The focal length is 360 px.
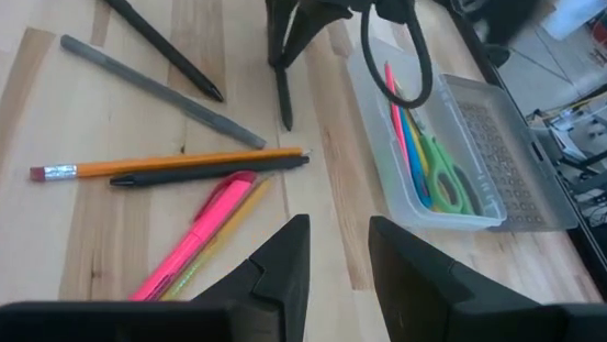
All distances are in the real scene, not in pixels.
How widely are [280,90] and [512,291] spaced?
278mm

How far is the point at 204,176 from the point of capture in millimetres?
233

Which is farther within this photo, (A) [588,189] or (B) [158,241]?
(A) [588,189]

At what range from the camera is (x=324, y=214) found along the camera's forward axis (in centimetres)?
27.6

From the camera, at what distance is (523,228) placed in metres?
0.39

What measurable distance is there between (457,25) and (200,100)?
2.022 ft

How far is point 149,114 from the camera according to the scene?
0.787ft

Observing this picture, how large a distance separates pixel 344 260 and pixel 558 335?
0.23 m

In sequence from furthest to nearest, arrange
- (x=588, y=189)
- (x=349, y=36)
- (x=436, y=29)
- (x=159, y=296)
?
(x=588, y=189), (x=436, y=29), (x=349, y=36), (x=159, y=296)

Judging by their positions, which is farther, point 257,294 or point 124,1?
point 124,1

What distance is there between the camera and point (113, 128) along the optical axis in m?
0.22

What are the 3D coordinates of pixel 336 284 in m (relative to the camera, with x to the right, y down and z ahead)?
(0.023, 0.079, 0.250)

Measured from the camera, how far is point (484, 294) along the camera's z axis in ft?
0.20

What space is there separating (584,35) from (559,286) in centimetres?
466.0

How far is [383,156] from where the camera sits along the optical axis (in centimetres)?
33.0

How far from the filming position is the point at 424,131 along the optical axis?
396 mm

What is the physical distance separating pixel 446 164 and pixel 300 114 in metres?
0.16

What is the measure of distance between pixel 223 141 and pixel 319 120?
0.343 ft

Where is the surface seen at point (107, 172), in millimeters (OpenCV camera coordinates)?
(-112, 1, 203)

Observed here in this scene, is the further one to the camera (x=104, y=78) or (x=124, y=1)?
(x=124, y=1)

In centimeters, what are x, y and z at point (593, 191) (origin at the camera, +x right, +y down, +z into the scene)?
(216.8, 15.6, 262.2)

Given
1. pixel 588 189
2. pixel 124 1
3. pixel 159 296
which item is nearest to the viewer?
pixel 159 296

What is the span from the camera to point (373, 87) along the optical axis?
360 millimetres
